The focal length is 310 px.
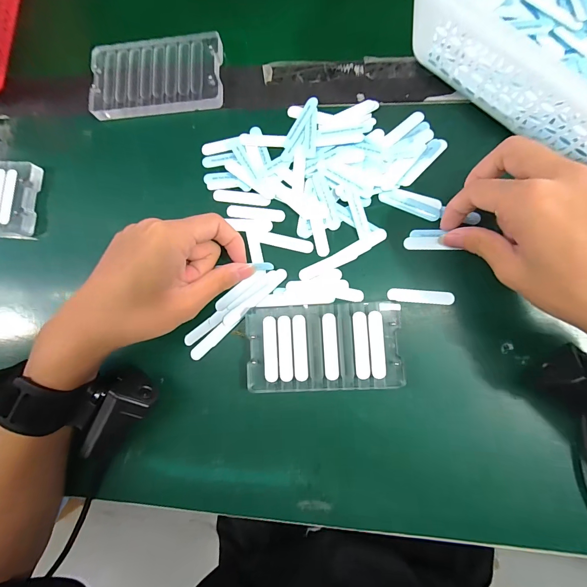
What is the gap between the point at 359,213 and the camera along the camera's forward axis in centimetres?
25.9

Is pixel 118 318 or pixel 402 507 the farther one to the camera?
pixel 402 507

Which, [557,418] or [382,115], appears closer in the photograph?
[557,418]

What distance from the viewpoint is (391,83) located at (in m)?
0.27

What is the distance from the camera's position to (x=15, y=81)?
1.026 ft

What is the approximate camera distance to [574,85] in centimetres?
23.9

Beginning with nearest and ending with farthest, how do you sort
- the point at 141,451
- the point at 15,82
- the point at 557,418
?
the point at 557,418, the point at 141,451, the point at 15,82

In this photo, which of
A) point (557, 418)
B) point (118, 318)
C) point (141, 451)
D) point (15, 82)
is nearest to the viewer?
point (118, 318)

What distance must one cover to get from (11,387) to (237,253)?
0.17 m

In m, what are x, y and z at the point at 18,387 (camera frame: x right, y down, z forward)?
(-0.172, 0.059, 0.196)

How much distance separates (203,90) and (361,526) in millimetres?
384

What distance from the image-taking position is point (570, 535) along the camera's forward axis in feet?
0.75

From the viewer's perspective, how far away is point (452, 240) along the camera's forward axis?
0.800 feet

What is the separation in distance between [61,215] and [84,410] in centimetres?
18.8

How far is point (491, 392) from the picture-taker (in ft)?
0.81

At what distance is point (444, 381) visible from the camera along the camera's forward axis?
0.25 metres

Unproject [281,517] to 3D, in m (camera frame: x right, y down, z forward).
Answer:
(-0.009, 0.177, 0.247)

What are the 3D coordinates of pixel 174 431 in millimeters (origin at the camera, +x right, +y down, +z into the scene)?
(-100, 116, 265)

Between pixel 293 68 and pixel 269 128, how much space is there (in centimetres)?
6.1

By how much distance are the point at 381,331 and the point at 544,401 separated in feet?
0.43

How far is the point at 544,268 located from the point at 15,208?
1.367 ft

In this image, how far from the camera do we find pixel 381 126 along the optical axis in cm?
26.8
